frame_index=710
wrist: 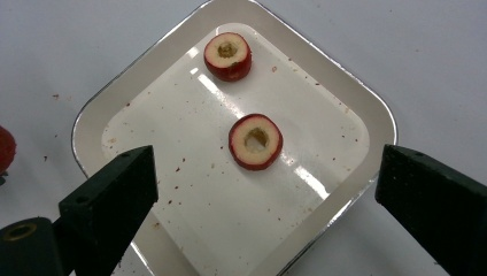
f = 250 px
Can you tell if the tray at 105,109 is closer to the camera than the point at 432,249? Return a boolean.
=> False
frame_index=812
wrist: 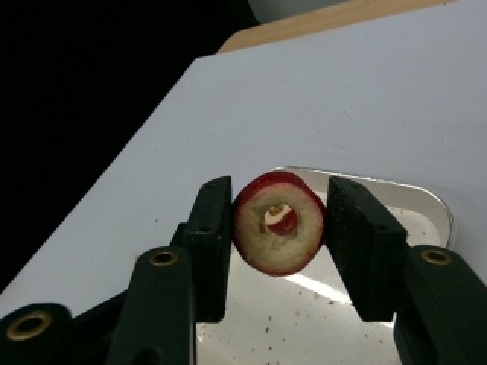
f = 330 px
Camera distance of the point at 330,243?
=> 9.5 centimeters.
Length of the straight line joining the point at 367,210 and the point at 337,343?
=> 12.8 centimeters.
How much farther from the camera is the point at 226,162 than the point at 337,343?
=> 16.9 centimeters.
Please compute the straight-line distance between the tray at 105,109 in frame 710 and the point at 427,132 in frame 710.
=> 20.2 centimeters.
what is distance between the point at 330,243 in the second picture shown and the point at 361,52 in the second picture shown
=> 28.8 centimeters.
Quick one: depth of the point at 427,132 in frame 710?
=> 14.4 centimeters.
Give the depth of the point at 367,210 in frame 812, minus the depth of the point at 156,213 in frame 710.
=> -7.3 centimeters.
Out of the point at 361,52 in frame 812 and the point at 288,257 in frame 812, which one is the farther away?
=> The point at 361,52 in frame 812.
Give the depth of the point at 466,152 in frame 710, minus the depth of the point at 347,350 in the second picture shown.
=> -3.1 centimeters.
